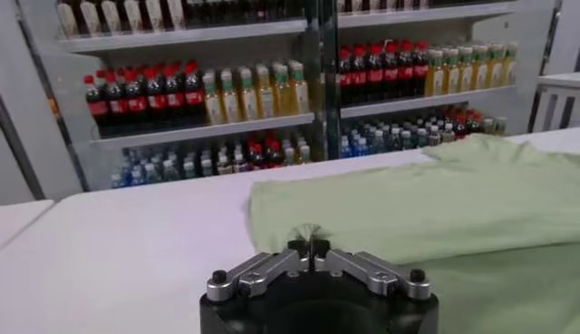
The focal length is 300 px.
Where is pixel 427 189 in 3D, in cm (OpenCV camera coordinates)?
(20.4, 2.9, 45.0)

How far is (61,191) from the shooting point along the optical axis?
174.7 centimetres

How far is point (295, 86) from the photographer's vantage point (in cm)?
122.6

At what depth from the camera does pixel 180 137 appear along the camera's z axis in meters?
1.184

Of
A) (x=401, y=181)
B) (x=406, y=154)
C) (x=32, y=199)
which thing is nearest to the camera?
(x=401, y=181)

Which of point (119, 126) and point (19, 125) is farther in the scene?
point (19, 125)

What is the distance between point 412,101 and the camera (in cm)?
130.2

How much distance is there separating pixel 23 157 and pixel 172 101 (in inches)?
45.40

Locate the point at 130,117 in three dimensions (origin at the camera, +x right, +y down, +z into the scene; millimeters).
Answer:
(-628, -201, 1140)

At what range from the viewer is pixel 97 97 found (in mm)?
1088

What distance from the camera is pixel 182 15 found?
1067mm

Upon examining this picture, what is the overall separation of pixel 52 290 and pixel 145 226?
12.5cm

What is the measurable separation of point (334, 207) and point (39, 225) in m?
0.441

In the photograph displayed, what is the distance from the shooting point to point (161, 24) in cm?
106.7

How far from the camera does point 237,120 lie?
1220 millimetres

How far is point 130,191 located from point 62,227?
0.366ft

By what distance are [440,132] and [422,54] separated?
1.249ft

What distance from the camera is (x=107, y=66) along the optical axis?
4.350 ft

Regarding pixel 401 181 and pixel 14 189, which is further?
pixel 14 189

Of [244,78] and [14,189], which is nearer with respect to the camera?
[244,78]

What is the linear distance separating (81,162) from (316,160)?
0.927 m

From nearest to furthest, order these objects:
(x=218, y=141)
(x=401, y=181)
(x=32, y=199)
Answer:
1. (x=401, y=181)
2. (x=218, y=141)
3. (x=32, y=199)

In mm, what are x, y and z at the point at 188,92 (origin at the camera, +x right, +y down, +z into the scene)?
(-406, -300, 1148)
